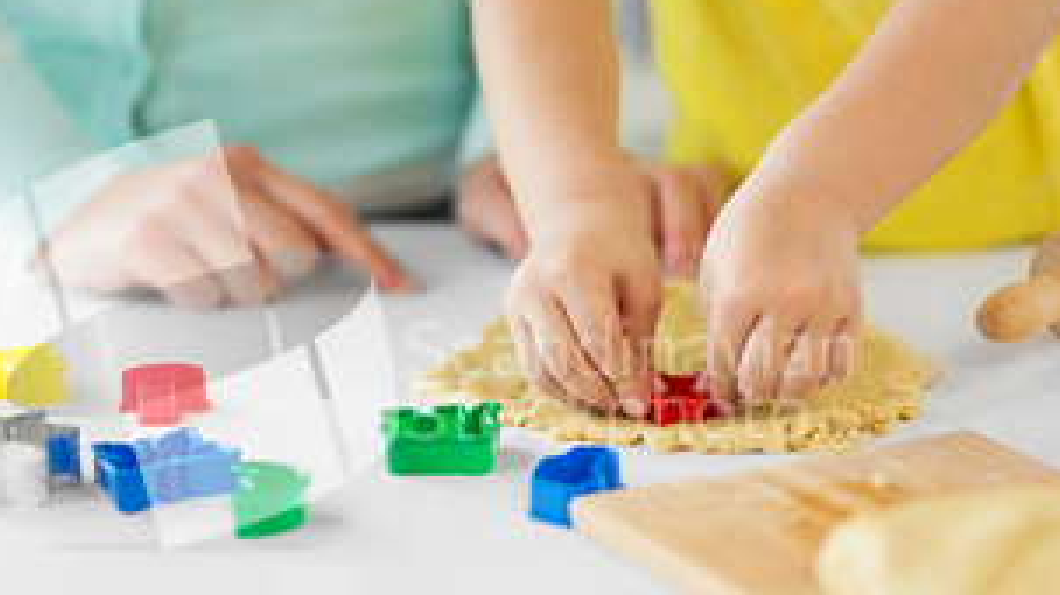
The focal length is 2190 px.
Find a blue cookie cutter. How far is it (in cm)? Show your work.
Location: (166, 470)
Edge pixels: (96, 474), (239, 456)
Apparent span = sqrt((239 - 96)^2 + (474 - 456)^2) = 144 px
Physical span: about 6.8 cm
Distance = focal length * physical span / apparent span = 2190 * 6.8 / 144 = 103.4 cm
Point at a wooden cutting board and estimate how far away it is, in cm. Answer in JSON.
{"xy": [785, 537], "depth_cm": 94.5}
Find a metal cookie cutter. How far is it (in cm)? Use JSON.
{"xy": [5, 460], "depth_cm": 104.1}
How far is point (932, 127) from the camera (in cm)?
114.4
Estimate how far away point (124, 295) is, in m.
1.40
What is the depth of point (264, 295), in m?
1.39
